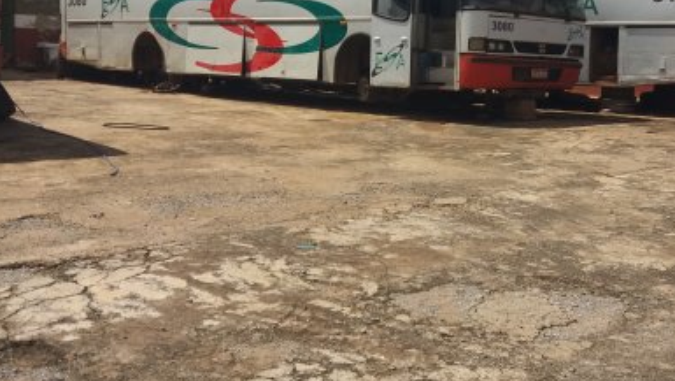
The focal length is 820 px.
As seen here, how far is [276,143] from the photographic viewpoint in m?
8.80

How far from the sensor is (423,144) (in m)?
8.98

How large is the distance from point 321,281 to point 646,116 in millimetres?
10734

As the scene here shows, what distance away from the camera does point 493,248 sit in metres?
4.62

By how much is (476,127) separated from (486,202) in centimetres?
502

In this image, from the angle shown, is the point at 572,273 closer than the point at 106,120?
Yes

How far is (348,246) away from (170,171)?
2.70 m

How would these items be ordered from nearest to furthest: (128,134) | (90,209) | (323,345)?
(323,345) → (90,209) → (128,134)

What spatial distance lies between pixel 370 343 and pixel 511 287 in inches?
40.4

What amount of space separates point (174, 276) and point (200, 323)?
62 cm

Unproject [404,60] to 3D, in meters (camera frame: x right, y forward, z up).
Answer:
(0.91, 11.06, 1.77)

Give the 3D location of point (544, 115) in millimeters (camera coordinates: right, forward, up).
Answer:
(3275, 12761, 1193)

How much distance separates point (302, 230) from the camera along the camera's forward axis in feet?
16.0

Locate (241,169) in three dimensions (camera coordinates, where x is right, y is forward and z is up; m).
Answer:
(-0.82, 7.01, 0.18)

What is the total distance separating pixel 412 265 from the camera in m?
4.23

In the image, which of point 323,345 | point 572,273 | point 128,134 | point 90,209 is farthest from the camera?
point 128,134

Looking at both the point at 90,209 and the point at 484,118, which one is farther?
the point at 484,118

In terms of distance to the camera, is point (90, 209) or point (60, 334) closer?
point (60, 334)

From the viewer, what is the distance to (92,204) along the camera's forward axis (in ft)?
18.0

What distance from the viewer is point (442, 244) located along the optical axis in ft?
15.3

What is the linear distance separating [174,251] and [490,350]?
189 centimetres

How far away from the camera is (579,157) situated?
8.23 metres

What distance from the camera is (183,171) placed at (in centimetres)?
683
